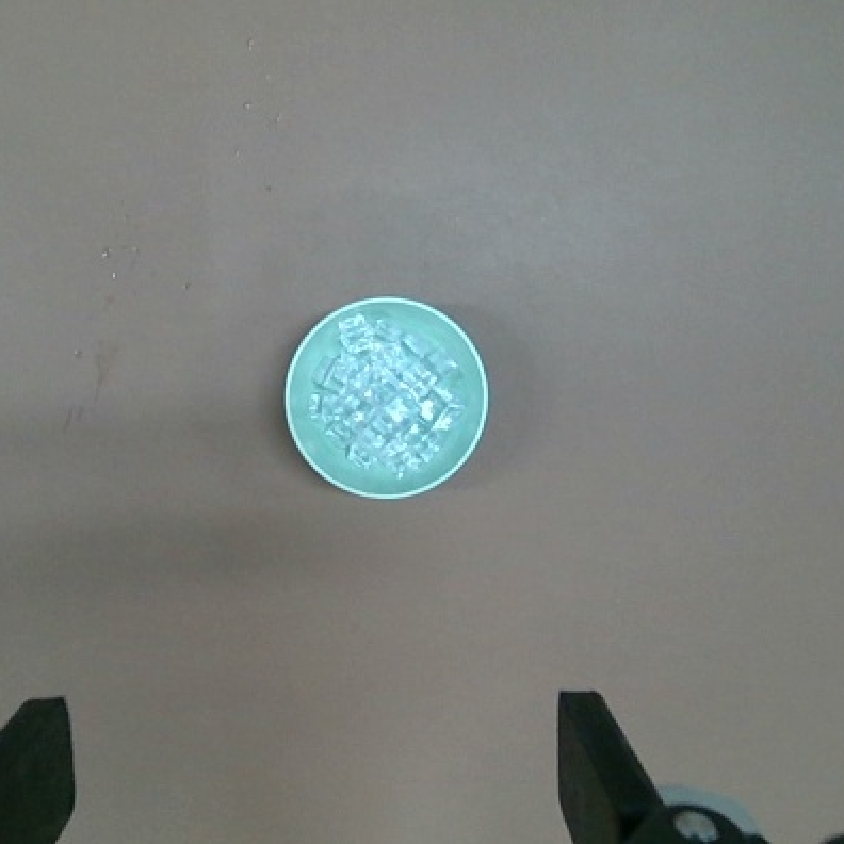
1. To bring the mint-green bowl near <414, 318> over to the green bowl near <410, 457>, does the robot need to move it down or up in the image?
Down.
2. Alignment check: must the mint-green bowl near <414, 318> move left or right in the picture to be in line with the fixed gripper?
Left.
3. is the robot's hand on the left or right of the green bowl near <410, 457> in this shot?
Left.
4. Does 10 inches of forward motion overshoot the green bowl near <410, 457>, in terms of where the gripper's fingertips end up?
No.
